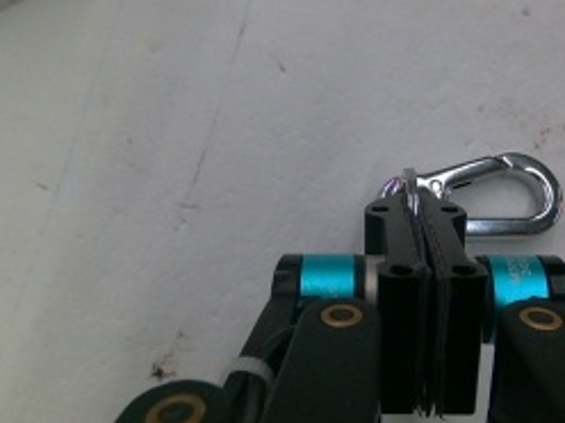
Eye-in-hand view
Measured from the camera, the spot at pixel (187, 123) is 14.1 cm away.
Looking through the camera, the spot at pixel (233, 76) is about 14.3 cm away.
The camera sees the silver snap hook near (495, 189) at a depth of 12.6 cm.
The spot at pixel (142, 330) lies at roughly 12.9 cm from the camera.
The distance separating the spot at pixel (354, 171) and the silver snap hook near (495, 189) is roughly 3.8 cm.
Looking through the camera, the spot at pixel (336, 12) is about 14.5 cm away.
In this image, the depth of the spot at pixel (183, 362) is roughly 12.6 cm.
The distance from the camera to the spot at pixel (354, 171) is 13.2 cm.
